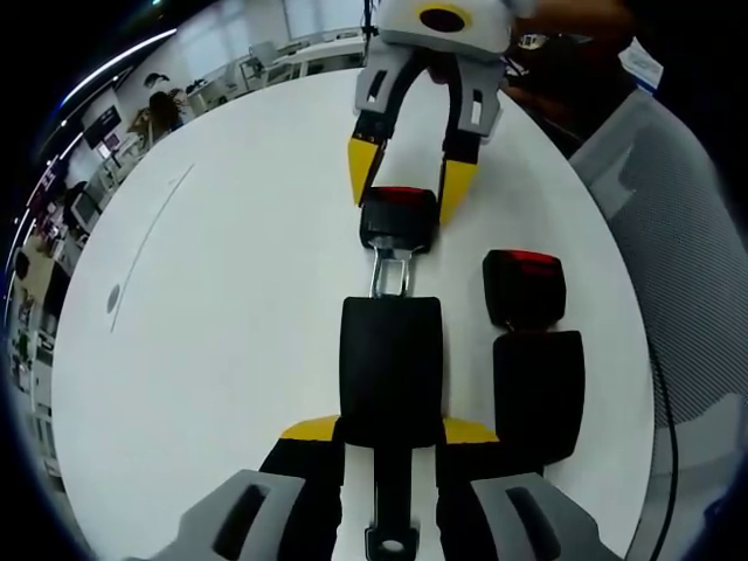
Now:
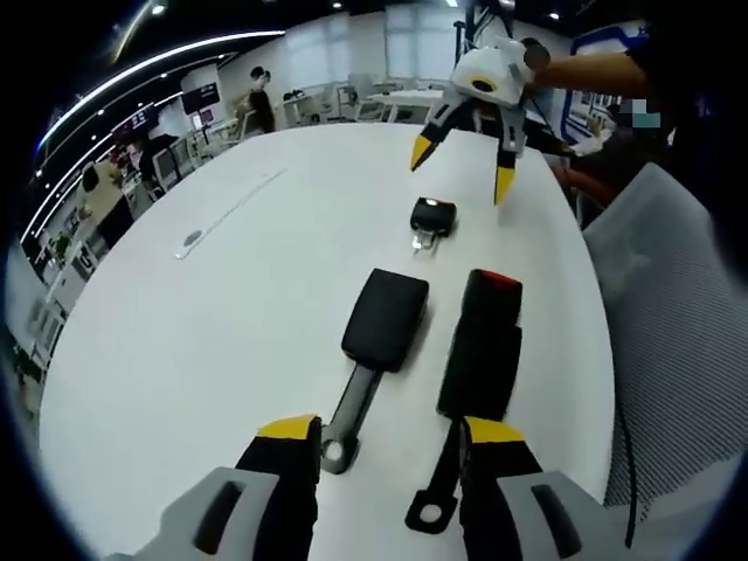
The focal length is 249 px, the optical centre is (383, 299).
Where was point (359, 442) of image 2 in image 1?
[416, 521]
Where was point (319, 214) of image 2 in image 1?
[244, 214]
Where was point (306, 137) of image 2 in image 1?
[212, 120]
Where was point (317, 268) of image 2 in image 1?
[264, 302]
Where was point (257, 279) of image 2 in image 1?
[195, 343]
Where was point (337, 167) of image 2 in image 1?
[252, 142]
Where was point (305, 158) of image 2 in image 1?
[213, 144]
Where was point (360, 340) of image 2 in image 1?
[376, 423]
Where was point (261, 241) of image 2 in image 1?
[182, 280]
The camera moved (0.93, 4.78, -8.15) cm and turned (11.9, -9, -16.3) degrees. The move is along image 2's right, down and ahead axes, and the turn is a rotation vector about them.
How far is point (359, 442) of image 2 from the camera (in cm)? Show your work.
In image 1: (416, 521)
Lens distortion: too large to triangulate
Depth ≈ 15.0 cm
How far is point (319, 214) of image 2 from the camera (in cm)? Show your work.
In image 1: (244, 214)
Lens distortion: too large to triangulate
Depth ≈ 30.8 cm
